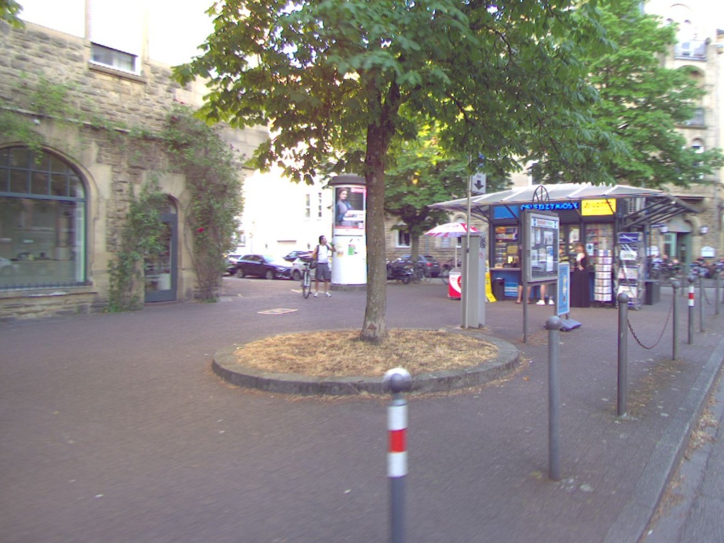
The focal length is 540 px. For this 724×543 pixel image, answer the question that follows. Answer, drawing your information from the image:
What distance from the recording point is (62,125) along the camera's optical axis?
37.3 feet

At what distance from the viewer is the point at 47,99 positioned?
1162 centimetres

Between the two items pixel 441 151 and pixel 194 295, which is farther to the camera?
pixel 194 295

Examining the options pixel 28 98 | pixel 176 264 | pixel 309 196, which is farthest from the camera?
pixel 309 196

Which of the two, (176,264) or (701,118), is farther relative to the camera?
(701,118)

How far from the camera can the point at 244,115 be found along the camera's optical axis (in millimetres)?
7336

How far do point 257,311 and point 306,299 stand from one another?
2.37 metres

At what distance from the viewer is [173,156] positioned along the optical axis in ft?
45.2

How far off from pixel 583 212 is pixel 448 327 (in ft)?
19.1

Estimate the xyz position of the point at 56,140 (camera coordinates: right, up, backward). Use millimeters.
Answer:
(-6360, 2664, -11849)

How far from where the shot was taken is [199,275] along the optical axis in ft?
47.5

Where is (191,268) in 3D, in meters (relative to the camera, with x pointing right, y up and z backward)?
(-4.35, 0.10, -14.40)

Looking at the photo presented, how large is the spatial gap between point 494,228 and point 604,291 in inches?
144

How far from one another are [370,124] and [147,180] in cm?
809

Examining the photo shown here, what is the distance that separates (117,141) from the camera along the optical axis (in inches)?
505

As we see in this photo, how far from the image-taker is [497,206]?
14944mm

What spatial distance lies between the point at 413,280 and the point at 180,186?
1178 cm

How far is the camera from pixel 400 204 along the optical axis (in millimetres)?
24508

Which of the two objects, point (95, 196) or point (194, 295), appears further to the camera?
point (194, 295)

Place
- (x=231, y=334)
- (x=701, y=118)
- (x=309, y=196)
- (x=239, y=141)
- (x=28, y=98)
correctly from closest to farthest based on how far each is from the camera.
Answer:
(x=231, y=334)
(x=28, y=98)
(x=239, y=141)
(x=701, y=118)
(x=309, y=196)

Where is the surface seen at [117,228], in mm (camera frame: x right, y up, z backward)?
(-5576, 958, -12936)

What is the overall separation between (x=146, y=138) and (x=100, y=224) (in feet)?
7.51

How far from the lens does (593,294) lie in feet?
43.0
